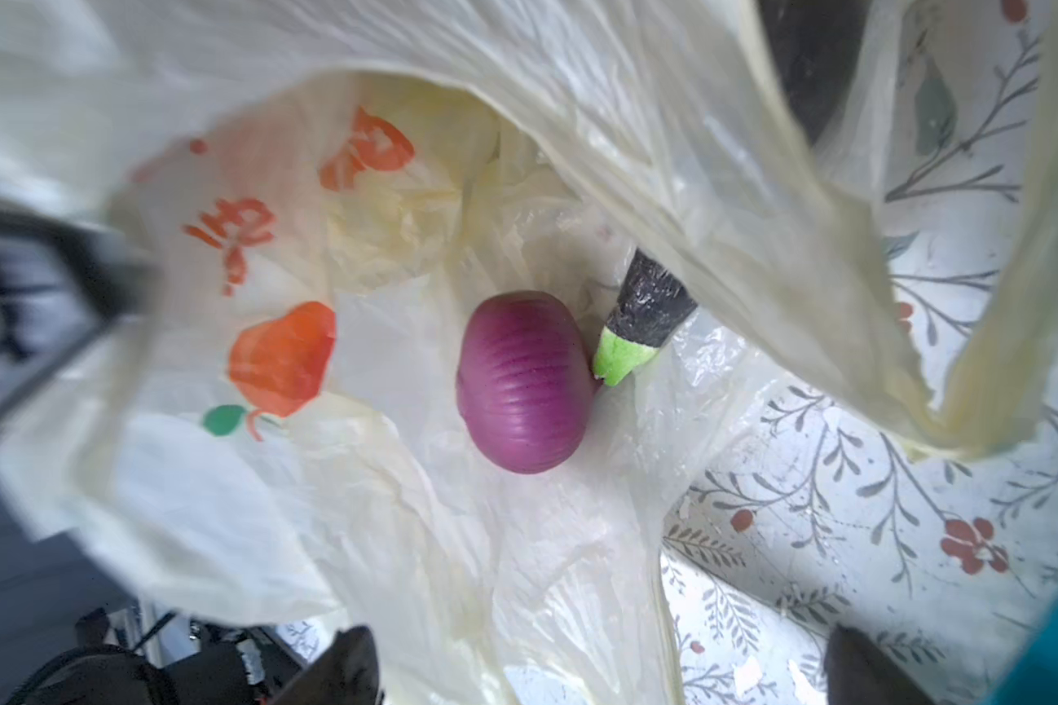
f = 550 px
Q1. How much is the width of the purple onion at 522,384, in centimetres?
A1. My estimate is 5.2 centimetres.

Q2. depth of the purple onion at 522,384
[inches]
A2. Maybe 8.0 inches.

